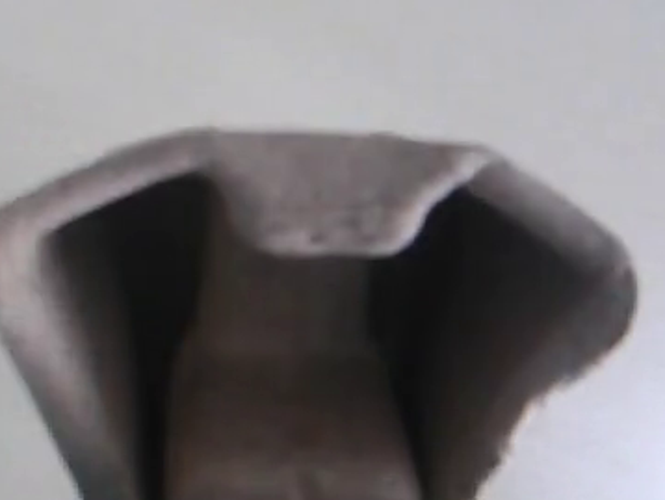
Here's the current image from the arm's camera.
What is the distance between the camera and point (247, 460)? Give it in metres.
0.082 meters
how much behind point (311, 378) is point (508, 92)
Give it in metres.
0.133 meters
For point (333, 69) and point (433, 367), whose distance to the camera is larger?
point (333, 69)
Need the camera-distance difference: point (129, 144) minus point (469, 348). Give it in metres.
0.097 meters
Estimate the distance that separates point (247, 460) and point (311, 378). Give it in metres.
0.014 meters
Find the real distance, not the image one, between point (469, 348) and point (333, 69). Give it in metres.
0.123 meters
